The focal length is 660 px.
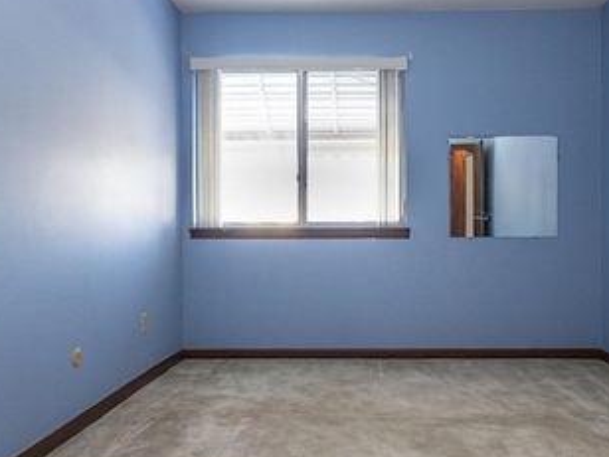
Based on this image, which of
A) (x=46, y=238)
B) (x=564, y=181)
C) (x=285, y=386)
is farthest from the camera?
(x=564, y=181)

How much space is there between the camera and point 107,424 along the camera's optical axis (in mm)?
3641

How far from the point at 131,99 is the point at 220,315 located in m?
2.00

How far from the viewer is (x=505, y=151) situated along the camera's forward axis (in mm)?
5456

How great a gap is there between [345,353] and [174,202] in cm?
185

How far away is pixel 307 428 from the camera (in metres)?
3.44

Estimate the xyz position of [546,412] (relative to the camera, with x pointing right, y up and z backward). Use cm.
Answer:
(139, -105, -367)

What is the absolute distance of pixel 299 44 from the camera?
5526 millimetres

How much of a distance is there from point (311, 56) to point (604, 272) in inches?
118

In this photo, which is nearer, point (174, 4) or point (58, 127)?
point (58, 127)

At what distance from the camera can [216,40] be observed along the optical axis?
5.58m

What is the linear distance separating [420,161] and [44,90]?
3.19 metres

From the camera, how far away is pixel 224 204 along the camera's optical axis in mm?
5664

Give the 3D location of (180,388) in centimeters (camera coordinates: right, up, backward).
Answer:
(-82, -108, -449)

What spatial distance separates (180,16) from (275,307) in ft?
8.33

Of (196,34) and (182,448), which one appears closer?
(182,448)

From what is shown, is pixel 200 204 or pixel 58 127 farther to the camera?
pixel 200 204

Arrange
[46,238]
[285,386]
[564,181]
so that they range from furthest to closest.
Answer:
1. [564,181]
2. [285,386]
3. [46,238]

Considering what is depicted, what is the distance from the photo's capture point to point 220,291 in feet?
18.3

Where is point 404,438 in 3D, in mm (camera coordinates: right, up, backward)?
(500, -1040, -3240)

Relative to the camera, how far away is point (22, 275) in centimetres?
292

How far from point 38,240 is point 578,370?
3.85m

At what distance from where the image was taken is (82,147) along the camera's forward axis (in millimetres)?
3586
